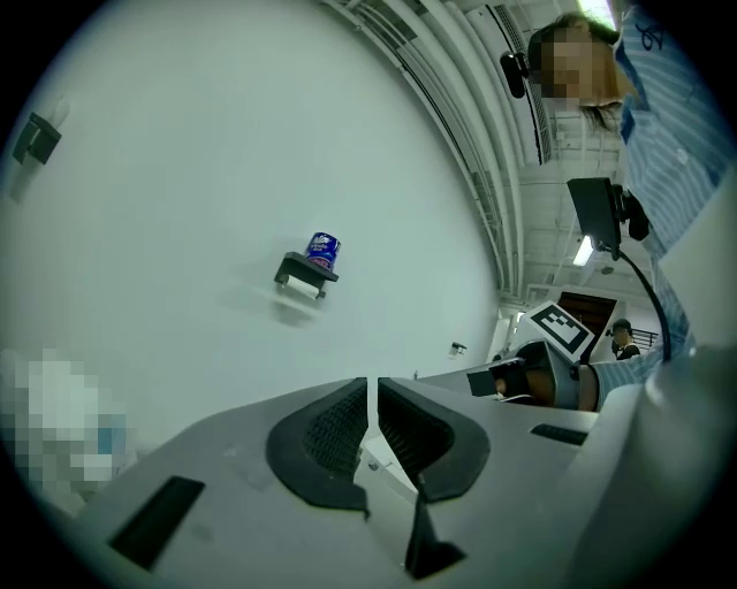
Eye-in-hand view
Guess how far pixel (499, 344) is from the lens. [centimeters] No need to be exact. 413cm
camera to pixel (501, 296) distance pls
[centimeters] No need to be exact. 373cm
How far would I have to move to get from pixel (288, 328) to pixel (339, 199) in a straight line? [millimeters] 522mm
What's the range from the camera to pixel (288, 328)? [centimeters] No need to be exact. 56cm
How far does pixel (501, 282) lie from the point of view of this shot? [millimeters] 3037mm
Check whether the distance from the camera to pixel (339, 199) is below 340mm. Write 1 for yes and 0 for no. 0
